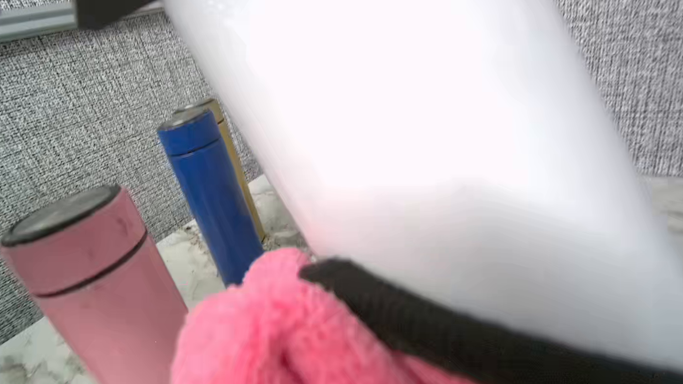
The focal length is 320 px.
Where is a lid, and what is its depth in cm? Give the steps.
Pixel: (186, 132)
Edge pixels: (160, 141), (214, 118)
Apparent span = sqrt((214 - 160)**2 + (141 - 118)**2) = 59 px
Physical span ~ 5.8 cm
Depth = focal length * physical span / apparent span = 320 * 5.8 / 59 = 31.5 cm
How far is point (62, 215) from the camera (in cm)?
16.7
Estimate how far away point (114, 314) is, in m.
0.18
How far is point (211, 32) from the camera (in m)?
0.07
